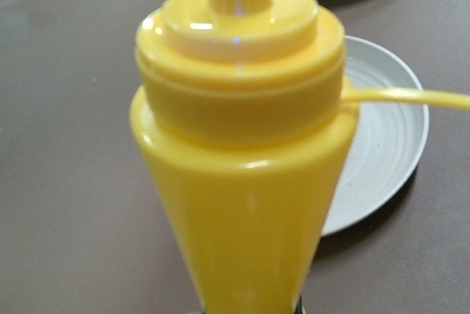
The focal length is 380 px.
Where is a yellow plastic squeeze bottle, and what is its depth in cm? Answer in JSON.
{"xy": [242, 125], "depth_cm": 6.6}
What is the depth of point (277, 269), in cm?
8.7
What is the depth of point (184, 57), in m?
0.064
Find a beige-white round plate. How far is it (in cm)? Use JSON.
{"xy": [391, 132], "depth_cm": 27.4}
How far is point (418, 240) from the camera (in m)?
0.232
